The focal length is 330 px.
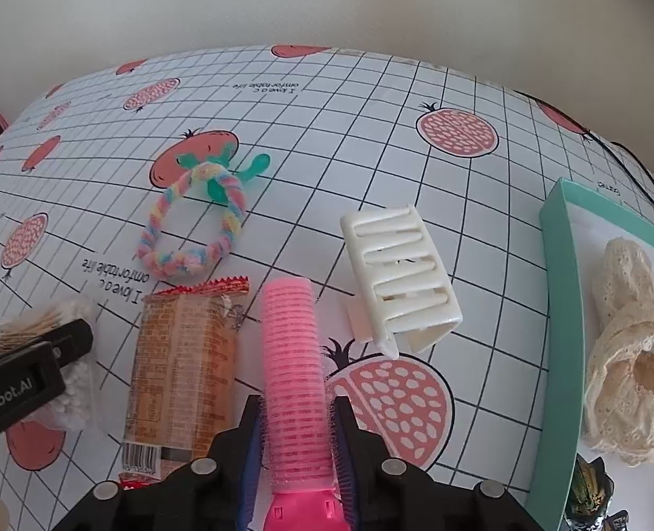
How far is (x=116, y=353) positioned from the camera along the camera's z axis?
0.474ft

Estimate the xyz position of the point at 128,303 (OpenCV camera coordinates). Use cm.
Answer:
(-11.2, 1.8, 16.0)

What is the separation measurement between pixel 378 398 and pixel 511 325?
0.078 meters

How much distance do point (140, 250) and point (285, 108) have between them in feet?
0.527

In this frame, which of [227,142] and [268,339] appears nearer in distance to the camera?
[268,339]

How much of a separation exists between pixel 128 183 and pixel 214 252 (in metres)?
0.124

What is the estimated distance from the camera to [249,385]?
13.4 centimetres

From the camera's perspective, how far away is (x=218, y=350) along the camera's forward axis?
4.96 inches

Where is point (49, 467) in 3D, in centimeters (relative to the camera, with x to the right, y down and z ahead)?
(-15.8, 10.8, 10.7)

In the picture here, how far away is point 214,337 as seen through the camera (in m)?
0.126

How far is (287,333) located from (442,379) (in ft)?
0.236

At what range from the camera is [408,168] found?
0.200 m

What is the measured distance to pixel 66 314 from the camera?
13.9 cm

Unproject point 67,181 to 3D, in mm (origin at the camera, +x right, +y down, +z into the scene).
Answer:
(-244, -95, 236)

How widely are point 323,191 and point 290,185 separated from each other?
0.84 inches

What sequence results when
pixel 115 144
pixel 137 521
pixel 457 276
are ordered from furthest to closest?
pixel 115 144 → pixel 457 276 → pixel 137 521

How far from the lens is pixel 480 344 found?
0.140 meters

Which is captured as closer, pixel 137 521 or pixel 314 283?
pixel 137 521

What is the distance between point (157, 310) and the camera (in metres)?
0.130

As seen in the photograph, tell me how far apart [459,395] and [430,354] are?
2.3 cm

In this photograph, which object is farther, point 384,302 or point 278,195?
point 278,195

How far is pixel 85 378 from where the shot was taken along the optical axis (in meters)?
0.126

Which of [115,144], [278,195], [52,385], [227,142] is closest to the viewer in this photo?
[52,385]
